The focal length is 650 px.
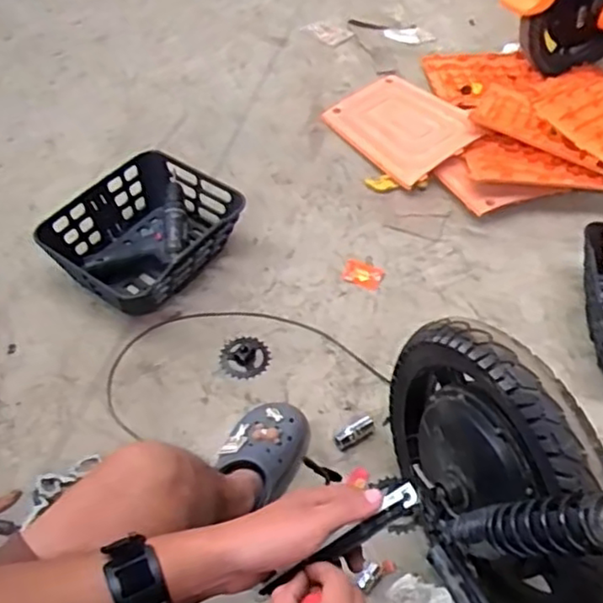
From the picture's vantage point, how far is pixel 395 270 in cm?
127.4

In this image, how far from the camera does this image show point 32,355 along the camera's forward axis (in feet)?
3.712

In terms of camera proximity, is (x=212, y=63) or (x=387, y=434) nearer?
(x=387, y=434)

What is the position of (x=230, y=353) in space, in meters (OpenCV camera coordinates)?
(-0.125, 0.091, 1.133)

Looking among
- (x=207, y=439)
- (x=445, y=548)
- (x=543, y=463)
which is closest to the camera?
(x=543, y=463)

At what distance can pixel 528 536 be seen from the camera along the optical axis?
0.551 m

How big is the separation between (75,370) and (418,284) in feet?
2.138

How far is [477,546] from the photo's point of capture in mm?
615

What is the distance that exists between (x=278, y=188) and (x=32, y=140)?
0.591 m

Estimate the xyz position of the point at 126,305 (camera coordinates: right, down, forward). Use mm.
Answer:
(-297, 6, 1101)

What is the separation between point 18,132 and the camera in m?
1.511

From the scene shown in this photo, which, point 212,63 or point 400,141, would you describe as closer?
point 400,141

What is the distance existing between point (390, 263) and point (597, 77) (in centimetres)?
77.0

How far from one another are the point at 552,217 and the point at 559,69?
1.802 feet

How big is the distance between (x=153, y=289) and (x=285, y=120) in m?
0.635

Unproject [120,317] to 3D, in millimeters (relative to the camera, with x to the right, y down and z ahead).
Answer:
(-334, 29, 1197)

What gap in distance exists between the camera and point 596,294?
3.784 feet

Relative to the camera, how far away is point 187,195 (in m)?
1.300

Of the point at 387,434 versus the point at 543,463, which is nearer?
the point at 543,463

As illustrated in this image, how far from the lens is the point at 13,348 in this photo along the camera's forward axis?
113.4 centimetres

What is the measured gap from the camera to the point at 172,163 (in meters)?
1.315

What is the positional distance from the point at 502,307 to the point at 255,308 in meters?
0.468

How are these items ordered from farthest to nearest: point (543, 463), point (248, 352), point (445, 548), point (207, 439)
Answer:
point (248, 352) → point (207, 439) → point (445, 548) → point (543, 463)
